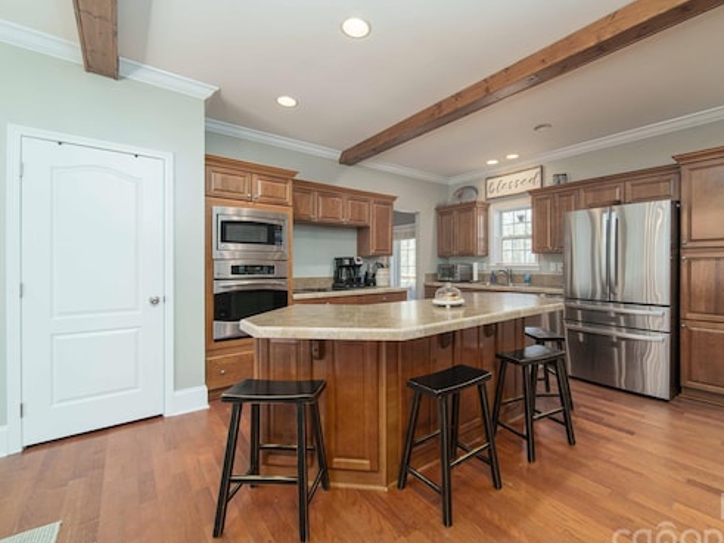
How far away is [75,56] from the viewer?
2.71m

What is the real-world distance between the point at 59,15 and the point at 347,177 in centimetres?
311

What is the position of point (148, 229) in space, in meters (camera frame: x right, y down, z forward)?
(-1.64, -0.34, 2.97)

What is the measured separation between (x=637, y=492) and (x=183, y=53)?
4.02 m

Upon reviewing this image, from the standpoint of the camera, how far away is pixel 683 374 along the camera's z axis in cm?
298

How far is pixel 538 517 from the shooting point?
1.66 m

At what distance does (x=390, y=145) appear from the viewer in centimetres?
402

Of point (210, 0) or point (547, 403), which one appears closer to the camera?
point (210, 0)

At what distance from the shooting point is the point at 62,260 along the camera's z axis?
2722 mm

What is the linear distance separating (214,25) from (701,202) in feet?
13.7

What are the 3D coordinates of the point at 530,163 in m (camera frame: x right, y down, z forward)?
(2.47, -1.58, 4.80)

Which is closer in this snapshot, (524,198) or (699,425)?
(699,425)

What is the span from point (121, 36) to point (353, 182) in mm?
2976

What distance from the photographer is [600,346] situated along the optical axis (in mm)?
3363

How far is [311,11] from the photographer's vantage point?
2136 mm

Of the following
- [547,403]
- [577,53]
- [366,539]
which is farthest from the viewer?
[547,403]

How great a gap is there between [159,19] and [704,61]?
382cm

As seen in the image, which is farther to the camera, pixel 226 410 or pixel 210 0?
pixel 226 410

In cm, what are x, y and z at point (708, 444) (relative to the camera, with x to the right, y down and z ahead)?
(241, 120, 218)

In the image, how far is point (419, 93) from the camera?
3.07 metres

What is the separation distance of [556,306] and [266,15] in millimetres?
2722

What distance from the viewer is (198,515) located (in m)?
1.85

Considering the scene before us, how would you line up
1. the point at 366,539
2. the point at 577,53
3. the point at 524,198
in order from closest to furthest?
the point at 366,539
the point at 577,53
the point at 524,198
